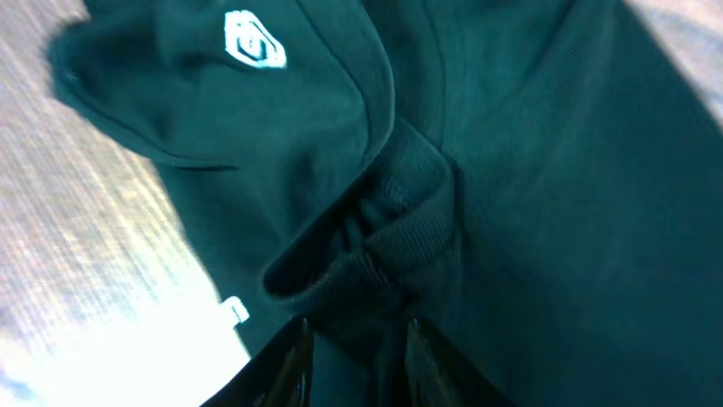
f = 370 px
Is the bunched ribbed collar at (389,226)'s pixel column index in the image higher than the small white round logo at (253,45)'s? Answer: yes
Reading across the image the way English is read, which one comes later, the bunched ribbed collar at (389,226) or the small white round logo at (253,45)? Answer: the bunched ribbed collar
If pixel rows were numbered from the bottom of the photo upward, which of the bunched ribbed collar at (389,226) or the small white round logo at (253,45) would sit on a lower-numbered row? Answer: the bunched ribbed collar
